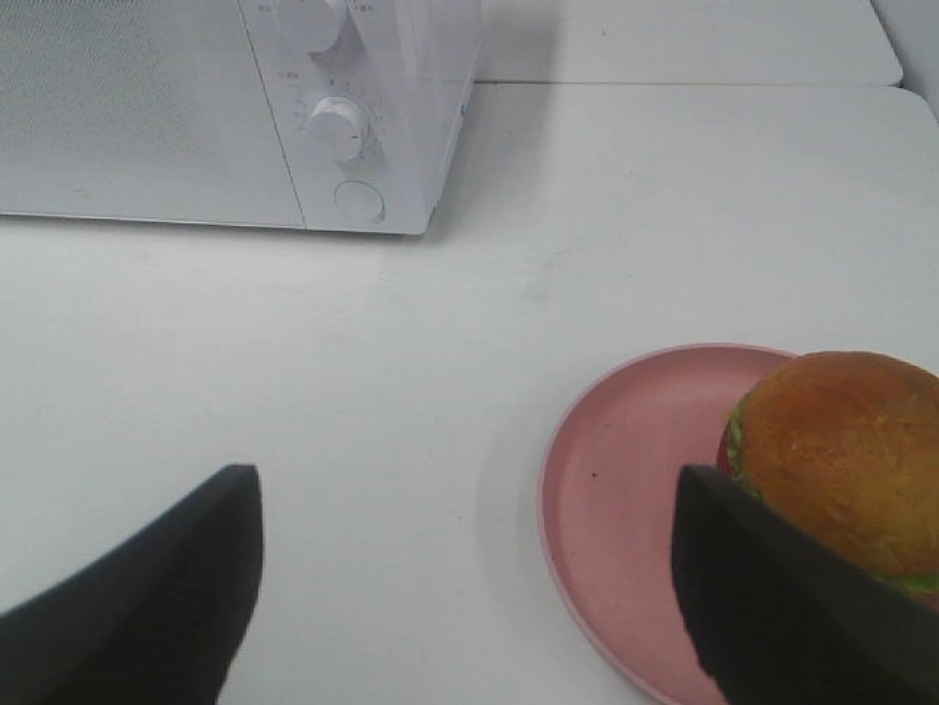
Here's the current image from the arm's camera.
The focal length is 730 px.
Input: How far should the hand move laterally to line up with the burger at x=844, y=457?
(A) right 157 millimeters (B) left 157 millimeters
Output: (A)
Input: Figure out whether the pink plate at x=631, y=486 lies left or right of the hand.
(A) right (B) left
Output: (A)
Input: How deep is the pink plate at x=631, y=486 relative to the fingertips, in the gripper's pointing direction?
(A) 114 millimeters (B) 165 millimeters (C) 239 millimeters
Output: (C)
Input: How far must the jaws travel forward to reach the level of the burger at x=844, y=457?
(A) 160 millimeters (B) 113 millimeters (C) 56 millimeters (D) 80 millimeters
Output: (A)
